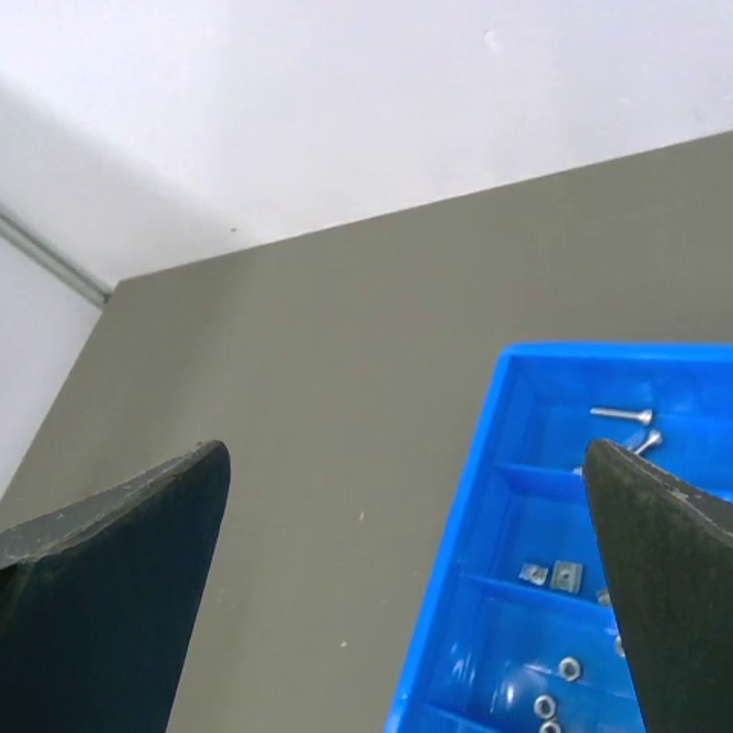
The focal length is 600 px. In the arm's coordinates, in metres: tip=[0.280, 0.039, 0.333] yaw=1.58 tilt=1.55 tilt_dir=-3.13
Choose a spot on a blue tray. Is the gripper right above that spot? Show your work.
Blue tray: pixel (492, 634)
Where the gripper would land: (622, 688)
Error right in the picture: about -0.083 m
Error up in the picture: about 0.043 m
Picture right, in the arm's axes = (cos(yaw), sin(yaw)) = (cos(1.58), sin(1.58)) = (-0.009, 1.000)
Picture up, in the arm's axes = (-sin(yaw), cos(yaw)) = (-1.000, -0.009)
Move = error right * picture right + error up * picture up = -0.083 * (-0.009, 1.000) + 0.043 * (-1.000, -0.009) = (-0.042, -0.083) m
Target = tip + move = (0.280, 0.039) + (-0.042, -0.083) = (0.238, -0.044) m
Distance to move = sqrt((-0.042)^2 + (-0.083)^2) = 0.093 m
Lined up (within 0.02 m)? 0.093 >= 0.02, so no
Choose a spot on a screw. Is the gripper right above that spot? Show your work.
Screw: pixel (642, 416)
Where the gripper would land: (622, 688)
Error right in the picture: about 0.057 m
Error up in the picture: about 0.181 m
Picture right, in the arm's axes = (cos(yaw), sin(yaw)) = (cos(1.58), sin(1.58)) = (-0.009, 1.000)
Picture up, in the arm's axes = (-sin(yaw), cos(yaw)) = (-1.000, -0.009)
Move = error right * picture right + error up * picture up = 0.057 * (-0.009, 1.000) + 0.181 * (-1.000, -0.009) = (-0.182, 0.055) m
Target = tip + move = (0.280, 0.039) + (-0.182, 0.055) = (0.098, 0.094) m
Distance to move = sqrt((-0.182)^2 + 0.055^2) = 0.190 m
Lined up (within 0.02 m)? 0.190 >= 0.02, so no
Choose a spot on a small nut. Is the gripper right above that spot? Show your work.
Small nut: pixel (544, 706)
Where the gripper would land: (622, 688)
Error right in the picture: about -0.051 m
Error up in the picture: about -0.006 m
Picture right, in the arm's axes = (cos(yaw), sin(yaw)) = (cos(1.58), sin(1.58)) = (-0.009, 1.000)
Picture up, in the arm's axes = (-sin(yaw), cos(yaw)) = (-1.000, -0.009)
Move = error right * picture right + error up * picture up = -0.051 * (-0.009, 1.000) + (-0.006) * (-1.000, -0.009) = (0.006, -0.051) m
Target = tip + move = (0.280, 0.039) + (0.006, -0.051) = (0.286, -0.012) m
Distance to move = sqrt(0.006^2 + (-0.051)^2) = 0.051 m
Lined up (within 0.02 m)? 0.051 >= 0.02, so no
